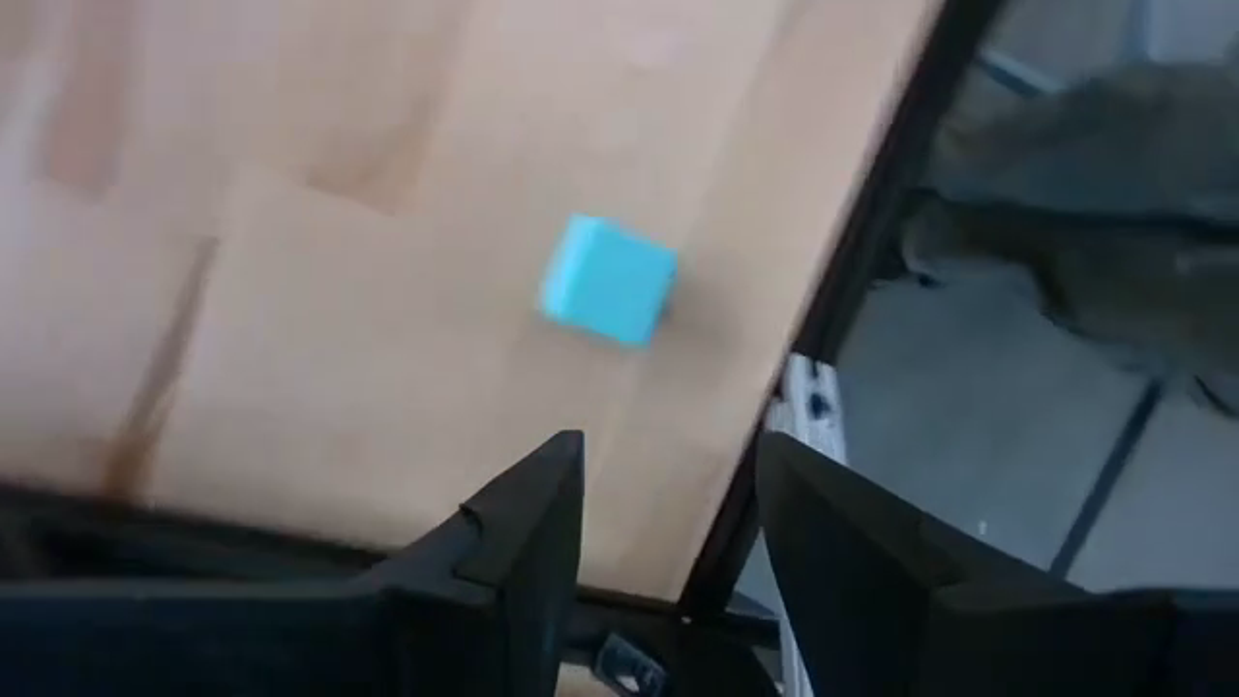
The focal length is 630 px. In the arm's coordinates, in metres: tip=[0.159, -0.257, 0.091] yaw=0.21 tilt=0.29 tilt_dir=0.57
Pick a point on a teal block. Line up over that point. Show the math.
Teal block: at (608, 279)
Where the gripper would land: (567, 332)
Gap right in the image: about 0.010 m
Gap up in the image: about 0.020 m
Image right, in the arm's axes = (cos(yaw), sin(yaw)) = (cos(0.21), sin(0.21)) = (0.978, 0.208)
Image up, in the arm's axes = (-sin(yaw), cos(yaw)) = (-0.208, 0.978)
Move = gap right * image right + gap up * image up = 0.010 * (0.978, 0.208) + 0.020 * (-0.208, 0.978) = (0.006, 0.022) m
Goal = tip + move = (0.159, -0.257) + (0.006, 0.022) = (0.165, -0.235) m
Distance to move = sqrt(0.006^2 + 0.022^2) = 0.023 m
Already lined up (within 0.02 m)? 0.023 >= 0.02, so no
